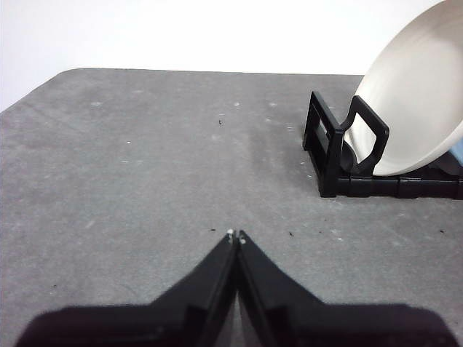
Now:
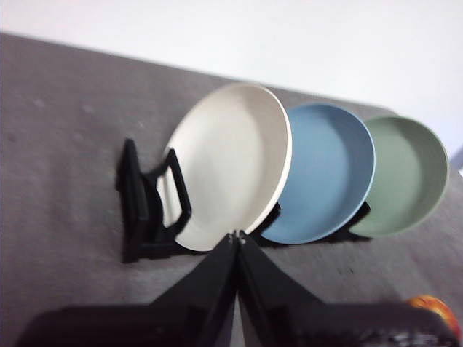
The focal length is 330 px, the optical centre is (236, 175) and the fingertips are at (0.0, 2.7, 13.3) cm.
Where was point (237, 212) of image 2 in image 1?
[442, 129]
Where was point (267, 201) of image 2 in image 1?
out of view
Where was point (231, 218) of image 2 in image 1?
[434, 139]
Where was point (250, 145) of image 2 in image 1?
[450, 63]
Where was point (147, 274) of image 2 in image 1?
[348, 206]
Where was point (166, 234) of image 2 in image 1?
[361, 170]
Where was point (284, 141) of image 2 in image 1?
out of view
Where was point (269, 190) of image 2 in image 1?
out of view
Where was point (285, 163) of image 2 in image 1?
out of view
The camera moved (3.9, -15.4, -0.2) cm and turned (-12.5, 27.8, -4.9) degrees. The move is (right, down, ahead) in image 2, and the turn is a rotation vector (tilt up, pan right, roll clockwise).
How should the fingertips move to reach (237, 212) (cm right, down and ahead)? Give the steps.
Match in image 1: (442, 129)
Lens distortion: small
With the camera's turn undone = (442, 129) rotated by (12.5, -27.8, 4.9) degrees = (270, 74)
Parallax in y = 74 - 212 = -138 px
Pixels from centre = 74 - 175 = -101 px
Depth = (focal length * move down - pixels from centre * move ahead) / parallax = (330 * (-15.4) - (-101) * (-0.2)) / (-138) = (-5082 - 20.2) / (-138) = -5102.2 / (-138) = 37.0 cm
Right of the camera = (x - centre x) * depth / focal length = (237 - 236) * 37.0 / 330 = 0.1 cm
Down from the camera = (y - centre y) * depth / focal length = (212 - 175) * 37.0 / 330 = 4.1 cm
Offset = (right, down, depth) - fingertips = (0.1, 4.1, 37.0) - (0.0, 2.7, 13.3) = (0.1, 1.4, 23.7) cm
If I closed now, would that point be between the fingertips? no
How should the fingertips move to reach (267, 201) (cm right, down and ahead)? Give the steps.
Match in image 1: out of view, so can't triangulate
Estimated depth: about 33.4 cm
Right of the camera = (x - centre x) * depth / focal length = (267 - 236) * 33.4 / 330 = 3.1 cm
Down from the camera = (y - centre y) * depth / focal length = (201 - 175) * 33.4 / 330 = 2.6 cm
Offset = (right, down, depth) - fingertips = (3.1, 2.6, 33.4) - (0.0, 2.7, 13.3) = (3.1, -0.1, 20.1) cm
If I closed now, would that point be between the fingertips? no
